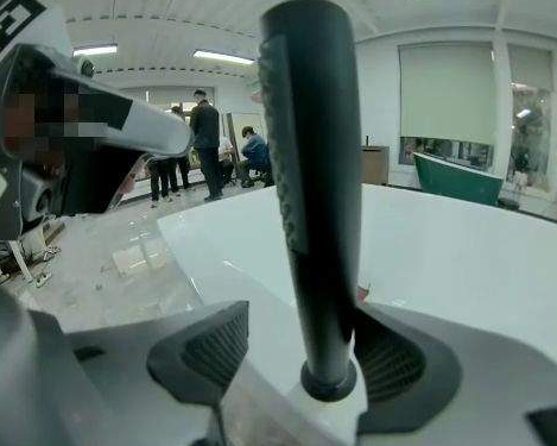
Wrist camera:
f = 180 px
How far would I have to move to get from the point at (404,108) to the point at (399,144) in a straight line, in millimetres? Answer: around 610 mm
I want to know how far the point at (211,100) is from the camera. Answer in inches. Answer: around 157.5 in
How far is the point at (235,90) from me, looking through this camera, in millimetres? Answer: around 4224 mm
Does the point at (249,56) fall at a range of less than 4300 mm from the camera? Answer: yep
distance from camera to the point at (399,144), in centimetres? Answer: around 243.7 cm
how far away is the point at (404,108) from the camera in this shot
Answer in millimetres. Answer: around 2142 mm
